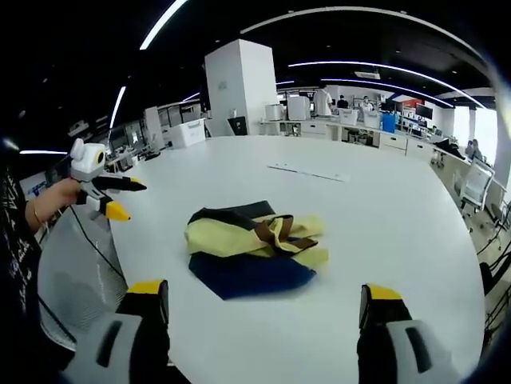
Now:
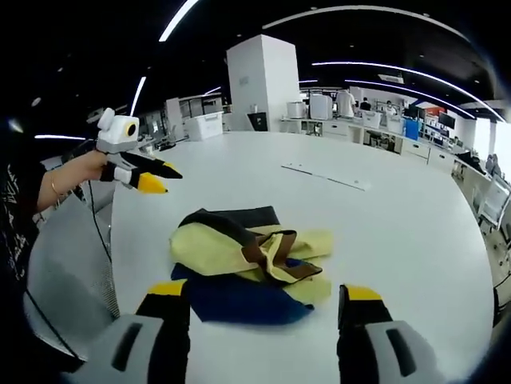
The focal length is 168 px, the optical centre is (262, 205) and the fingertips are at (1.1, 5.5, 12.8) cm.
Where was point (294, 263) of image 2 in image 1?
[295, 239]
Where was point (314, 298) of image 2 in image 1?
[315, 264]
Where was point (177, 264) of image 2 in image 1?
[197, 252]
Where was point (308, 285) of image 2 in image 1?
[310, 253]
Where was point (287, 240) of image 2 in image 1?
[286, 222]
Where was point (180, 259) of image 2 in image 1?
[201, 247]
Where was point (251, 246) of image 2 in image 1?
[261, 227]
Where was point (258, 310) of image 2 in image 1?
[272, 279]
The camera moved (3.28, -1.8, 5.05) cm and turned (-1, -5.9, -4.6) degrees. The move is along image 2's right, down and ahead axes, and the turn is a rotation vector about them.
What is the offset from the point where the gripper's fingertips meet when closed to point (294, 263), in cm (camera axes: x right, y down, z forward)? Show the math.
Match in image 1: (295, 239)
Lens distortion: small
Corrected for the turn = (295, 239) rotated by (1, 5.9, 4.6) degrees = (310, 240)
Parallax in y = 240 − 263 = -23 px
Pixels from centre = 240 − 205 = 35 px
Depth = (focal length × move down − pixels from centre × move ahead) ÷ parallax = (168 × (-1.8) − 35 × 5.05) ÷ (-23) = (-302.4 − 176.75) ÷ (-23) = -479.15 ÷ (-23) = 20.8 cm
Right of the camera ≈ 4.2 cm
Down from the camera ≈ 7.5 cm
From the fingertips = (right, down, depth) − fingertips = (4.2, 7.5, 20.8) − (1.1, 5.5, 12.8) = (3.1, 2.0, 8.0) cm
Between the fingers? no
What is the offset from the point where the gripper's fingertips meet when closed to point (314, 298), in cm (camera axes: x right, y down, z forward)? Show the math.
Match in image 1: (315, 264)
Lens distortion: too large to triangulate
Depth by eye ≈ 15.5 cm
Right of the camera ≈ 5.6 cm
Down from the camera ≈ 10.0 cm
From the fingertips = (right, down, depth) − fingertips = (5.6, 10.0, 15.5) − (1.1, 5.5, 12.8) = (4.5, 4.5, 2.7) cm
Between the fingers? no
